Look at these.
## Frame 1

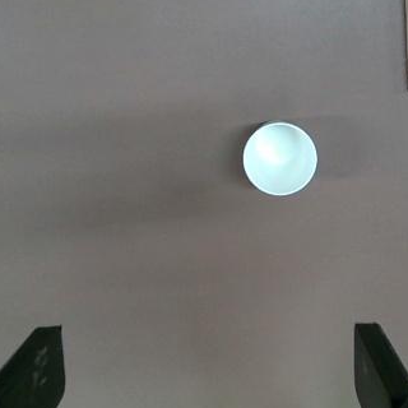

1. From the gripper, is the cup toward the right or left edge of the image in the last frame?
Right
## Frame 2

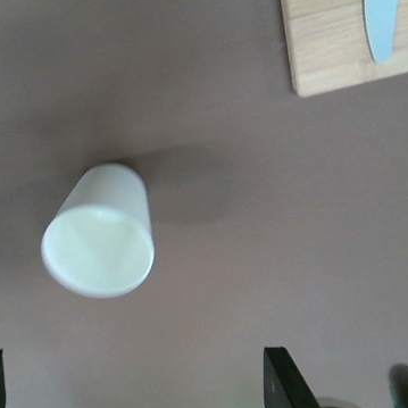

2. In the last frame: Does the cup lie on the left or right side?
Left
